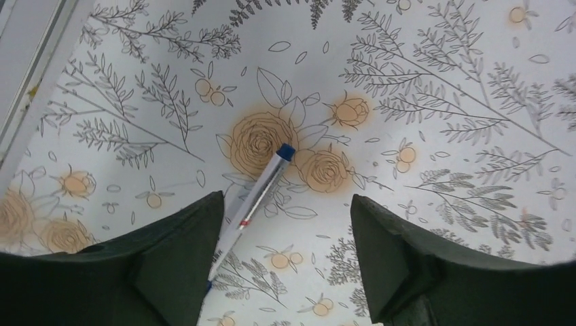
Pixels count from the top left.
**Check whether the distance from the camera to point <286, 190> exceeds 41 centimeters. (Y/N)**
N

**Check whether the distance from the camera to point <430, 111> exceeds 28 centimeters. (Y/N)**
N

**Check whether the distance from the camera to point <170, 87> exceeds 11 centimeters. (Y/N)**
Y

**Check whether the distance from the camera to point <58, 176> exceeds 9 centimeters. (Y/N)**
Y

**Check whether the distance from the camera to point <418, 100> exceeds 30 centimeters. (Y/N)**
N

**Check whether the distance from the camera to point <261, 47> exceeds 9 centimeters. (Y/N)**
Y

